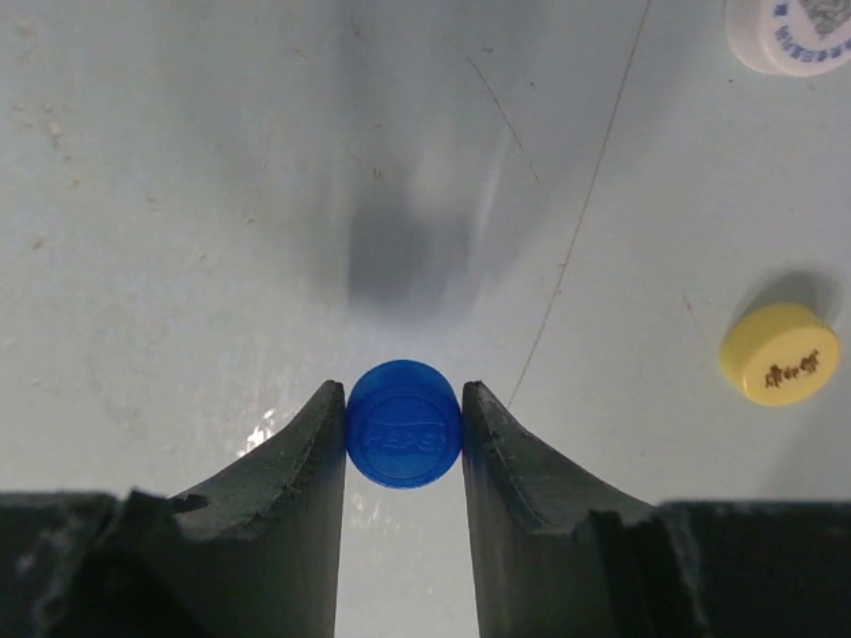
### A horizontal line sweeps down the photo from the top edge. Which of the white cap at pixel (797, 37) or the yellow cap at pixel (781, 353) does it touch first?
the white cap

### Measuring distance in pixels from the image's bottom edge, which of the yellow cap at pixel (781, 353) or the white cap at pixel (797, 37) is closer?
the yellow cap

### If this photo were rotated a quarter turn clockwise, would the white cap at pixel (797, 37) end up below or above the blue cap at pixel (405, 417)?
below

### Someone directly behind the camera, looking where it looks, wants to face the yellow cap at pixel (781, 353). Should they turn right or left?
right

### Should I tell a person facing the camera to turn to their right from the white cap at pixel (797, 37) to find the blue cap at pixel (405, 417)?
yes

